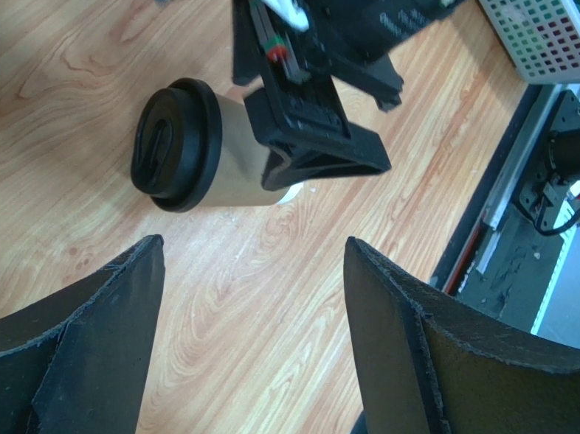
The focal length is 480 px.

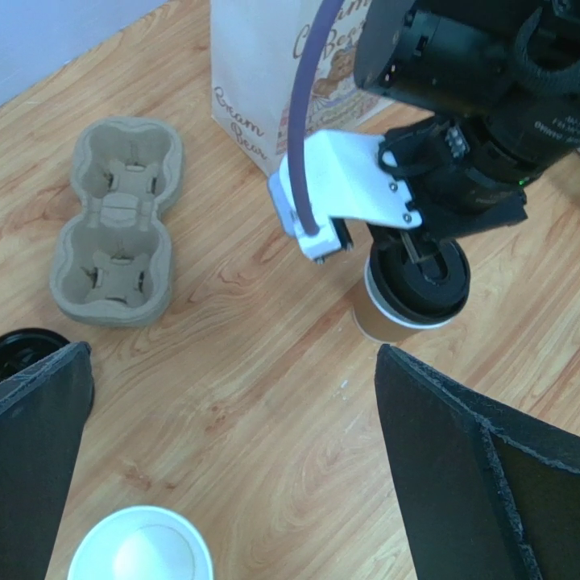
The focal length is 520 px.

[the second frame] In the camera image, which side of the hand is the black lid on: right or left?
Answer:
right
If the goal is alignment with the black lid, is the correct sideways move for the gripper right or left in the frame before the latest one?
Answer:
left
